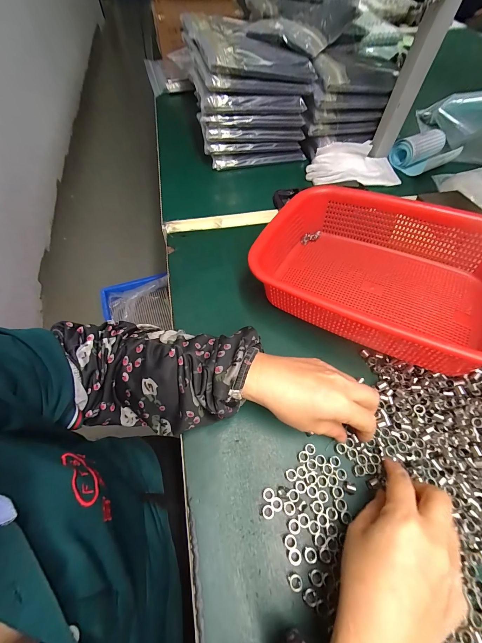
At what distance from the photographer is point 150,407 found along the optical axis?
0.272 meters

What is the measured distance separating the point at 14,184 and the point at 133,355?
1.086m

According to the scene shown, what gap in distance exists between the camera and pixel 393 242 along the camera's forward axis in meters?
0.391

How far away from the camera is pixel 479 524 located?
0.242m

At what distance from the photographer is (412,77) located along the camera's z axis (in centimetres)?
45.0

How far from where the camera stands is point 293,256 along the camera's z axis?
1.367 ft

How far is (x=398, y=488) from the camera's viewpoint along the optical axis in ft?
0.694

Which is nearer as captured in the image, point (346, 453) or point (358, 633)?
point (358, 633)

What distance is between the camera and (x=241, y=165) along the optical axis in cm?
55.0

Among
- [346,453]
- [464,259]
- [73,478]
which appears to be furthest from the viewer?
[464,259]

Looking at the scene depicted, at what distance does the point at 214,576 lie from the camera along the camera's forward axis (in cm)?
22.5

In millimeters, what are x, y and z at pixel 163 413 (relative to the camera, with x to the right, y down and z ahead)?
(-79, 94, 278)

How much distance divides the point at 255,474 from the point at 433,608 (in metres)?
0.146

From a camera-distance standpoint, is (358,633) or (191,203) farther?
(191,203)

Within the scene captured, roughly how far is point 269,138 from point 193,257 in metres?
0.307

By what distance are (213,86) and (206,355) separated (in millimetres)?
471

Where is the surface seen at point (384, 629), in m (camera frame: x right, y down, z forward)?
(0.084, 0.181, 0.159)

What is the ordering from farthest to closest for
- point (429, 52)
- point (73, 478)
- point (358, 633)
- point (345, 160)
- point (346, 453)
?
point (345, 160) > point (429, 52) > point (346, 453) > point (73, 478) > point (358, 633)

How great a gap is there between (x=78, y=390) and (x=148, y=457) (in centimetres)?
21.0

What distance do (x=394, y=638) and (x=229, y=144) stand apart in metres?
0.645

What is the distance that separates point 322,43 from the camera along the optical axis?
49.5cm

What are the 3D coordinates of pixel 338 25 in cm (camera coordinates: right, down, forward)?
(18.8, -56.7, 52.0)

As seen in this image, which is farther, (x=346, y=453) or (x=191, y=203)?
(x=191, y=203)
